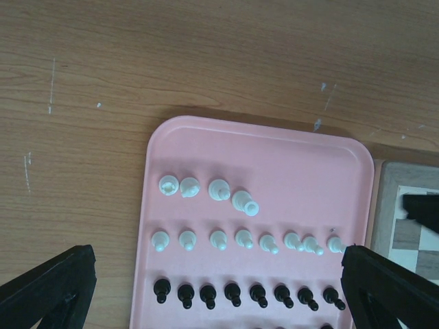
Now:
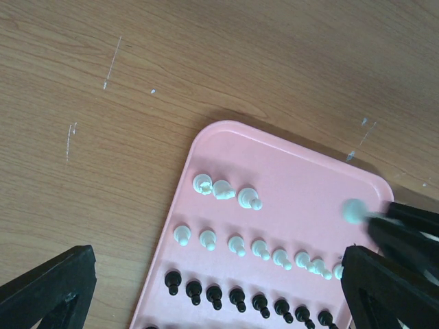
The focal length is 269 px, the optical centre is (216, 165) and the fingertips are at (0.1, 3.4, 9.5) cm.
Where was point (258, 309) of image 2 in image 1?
[256, 300]
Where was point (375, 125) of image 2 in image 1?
[336, 87]
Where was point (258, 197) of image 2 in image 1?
[229, 186]
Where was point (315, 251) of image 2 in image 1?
[304, 229]
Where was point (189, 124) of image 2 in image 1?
[143, 129]
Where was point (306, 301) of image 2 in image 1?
[307, 282]
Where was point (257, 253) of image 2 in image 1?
[241, 244]
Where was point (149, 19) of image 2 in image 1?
[78, 35]
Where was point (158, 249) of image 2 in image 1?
[138, 260]
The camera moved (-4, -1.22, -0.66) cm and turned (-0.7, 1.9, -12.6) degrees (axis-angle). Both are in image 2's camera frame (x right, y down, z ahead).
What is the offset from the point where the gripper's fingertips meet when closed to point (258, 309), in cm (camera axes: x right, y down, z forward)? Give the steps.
Same point in image 1: (256, 300)
Lens distortion: small
Without the rotation = (256, 300) rotated by (0.7, -1.9, 12.6) degrees = (217, 300)
Parallax in x = 217 - 258 = -41 px
Pixels from centre = 217 - 216 = 1 px
Depth = (focal length * move right - pixels from centre * move ahead) / parallax = (269 * (-4) - 1 * (-0.66)) / (-41) = (-1076 - (-0.66)) / (-41) = -1075.34 / (-41) = 26.2 cm
Right of the camera: about 4.2 cm
Down from the camera: about 14.1 cm
From the fingertips = (right, down, depth) - fingertips = (4.2, 14.1, 26.2) - (0.1, 3.4, 9.5) = (4.1, 10.7, 16.7) cm
Is that point where the fingertips would close? no
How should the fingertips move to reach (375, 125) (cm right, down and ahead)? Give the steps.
Same point in image 1: (336, 87)
Lens distortion: small
Without the rotation = (336, 87) rotated by (0.7, -1.9, 12.6) degrees = (340, 111)
Parallax in x = 340 - 375 = -35 px
Pixels from centre = 340 - 216 = 124 px
Depth = (focal length * move right - pixels from centre * move ahead) / parallax = (269 * (-4) - 124 * (-0.66)) / (-35) = (-1076 - (-81.84)) / (-35) = -994.16 / (-35) = 28.4 cm
Right of the camera: about 16.9 cm
Down from the camera: about -4.4 cm
From the fingertips = (right, down, depth) - fingertips = (16.9, -4.4, 28.4) - (0.1, 3.4, 9.5) = (16.8, -7.8, 18.9) cm
Is that point where the fingertips would close? no
